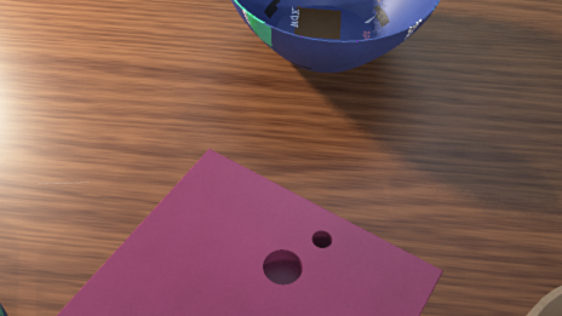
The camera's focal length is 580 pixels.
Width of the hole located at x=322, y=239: 1.0 cm
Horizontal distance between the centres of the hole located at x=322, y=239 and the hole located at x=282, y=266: 2.5 cm
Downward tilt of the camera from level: 51 deg
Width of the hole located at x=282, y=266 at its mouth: 1.9 cm
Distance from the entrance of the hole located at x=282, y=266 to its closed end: 1.0 cm
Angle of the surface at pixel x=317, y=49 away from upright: 21 deg
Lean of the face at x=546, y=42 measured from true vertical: 90 deg
